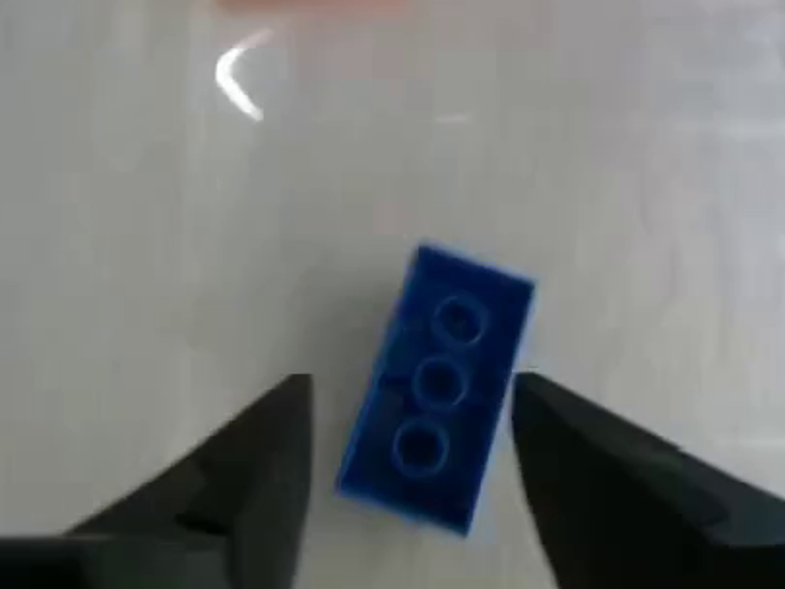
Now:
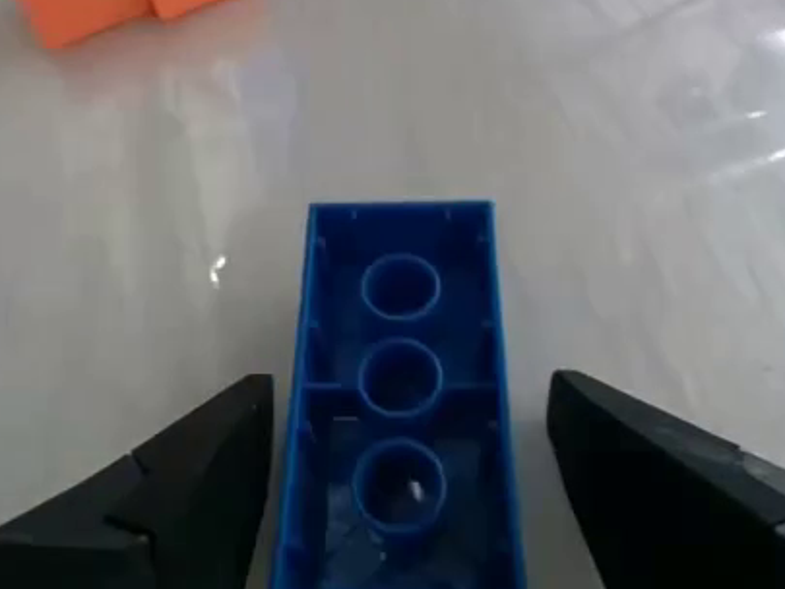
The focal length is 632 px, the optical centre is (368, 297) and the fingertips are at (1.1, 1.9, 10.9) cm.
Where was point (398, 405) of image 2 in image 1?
[434, 398]
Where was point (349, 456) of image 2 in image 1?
[397, 418]
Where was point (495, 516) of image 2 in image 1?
[467, 485]
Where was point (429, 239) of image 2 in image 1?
[488, 293]
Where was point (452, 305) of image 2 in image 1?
[486, 345]
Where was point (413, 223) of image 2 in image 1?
[482, 280]
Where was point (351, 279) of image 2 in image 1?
[430, 304]
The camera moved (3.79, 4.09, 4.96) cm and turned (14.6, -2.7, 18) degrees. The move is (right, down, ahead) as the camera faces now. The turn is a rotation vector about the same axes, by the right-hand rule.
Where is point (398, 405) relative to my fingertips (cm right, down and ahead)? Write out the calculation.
Same point in image 1: (434, 398)
Lens distortion: small
With the camera's turn undone = (434, 398) rotated by (-14.6, 2.7, -18) degrees = (527, 539)
Shift in y = 539 - 405 = 134 px
Pixels from centre = 539 - 297 = 242 px
Depth = (focal length * move down - pixels from centre * move ahead) / shift = (632 * 4.09 - 242 * 4.96) / 134 = (2584.88 - 1200.32) / 134 = 1384.56 / 134 = 10.3 cm
Right of the camera = (x - centre x) * depth / focal length = (398 - 368) * 10.3 / 632 = 0.5 cm
Down from the camera = (y - centre y) * depth / focal length = (405 - 297) * 10.3 / 632 = 1.8 cm
From the fingertips = (right, down, depth) - fingertips = (0.5, 1.8, 10.3) - (1.1, 1.9, 10.9) = (-0.6, -0.1, -0.6) cm
Between the fingers? yes
